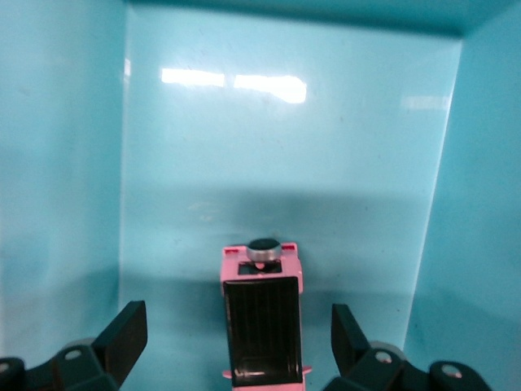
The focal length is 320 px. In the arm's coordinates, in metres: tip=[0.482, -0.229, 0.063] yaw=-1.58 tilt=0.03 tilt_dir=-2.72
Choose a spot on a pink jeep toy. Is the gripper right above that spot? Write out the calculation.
Pink jeep toy: pixel (262, 322)
Where the gripper would land: (242, 298)
Error right in the picture ≈ 0.011 m
Error up in the picture ≈ -0.015 m
Picture right, in the arm's axes = (cos(yaw), sin(yaw)) = (cos(-1.58), sin(-1.58)) = (-0.009, -1.000)
Picture up, in the arm's axes = (-sin(yaw), cos(yaw)) = (1.000, -0.009)
Move = error right × picture right + error up × picture up = 0.011 × (-0.009, -1.000) + (-0.015) × (1.000, -0.009) = (-0.015, -0.011) m
Goal = tip + move = (0.482, -0.229) + (-0.015, -0.011) = (0.467, -0.240) m
Length of the move = √((-0.015)² + (-0.011)²) = 0.019 m
Lined up (within 0.02 m)? 0.019 < 0.02, so yes
